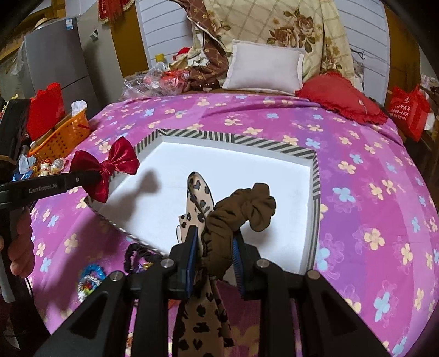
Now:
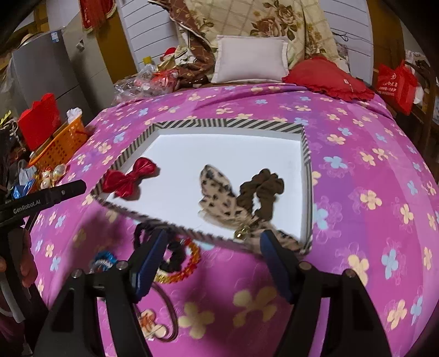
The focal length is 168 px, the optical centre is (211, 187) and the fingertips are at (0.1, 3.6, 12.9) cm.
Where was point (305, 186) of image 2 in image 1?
[310, 222]
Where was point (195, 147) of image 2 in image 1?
[198, 161]
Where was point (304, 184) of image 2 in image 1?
[310, 219]
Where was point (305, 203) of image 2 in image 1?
[308, 241]
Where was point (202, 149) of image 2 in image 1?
[205, 165]
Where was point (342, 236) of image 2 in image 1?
[340, 278]
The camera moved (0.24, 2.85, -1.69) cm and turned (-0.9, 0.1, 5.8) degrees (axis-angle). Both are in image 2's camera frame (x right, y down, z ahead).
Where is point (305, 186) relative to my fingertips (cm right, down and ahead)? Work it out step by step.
In image 1: (310, 222)
Lens distortion: too large to triangulate
Depth by eye ≈ 19.2 cm
Right of the camera ≈ 12.0 cm
Down from the camera ≈ -0.2 cm
Offset = (right, down, depth) − fingertips = (12.0, -0.2, 19.2) − (0.1, 3.6, 12.9) = (11.9, -3.8, 6.3) cm
Between the fingers? no
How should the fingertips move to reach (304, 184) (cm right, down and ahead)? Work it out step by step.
In image 1: (310, 219)
Lens distortion: too large to triangulate
Depth by eye ≈ 19.6 cm
Right of the camera ≈ 12.1 cm
Down from the camera ≈ -0.5 cm
Offset = (right, down, depth) − fingertips = (12.1, -0.5, 19.6) − (0.1, 3.6, 12.9) = (12.0, -4.1, 6.7) cm
Between the fingers? no
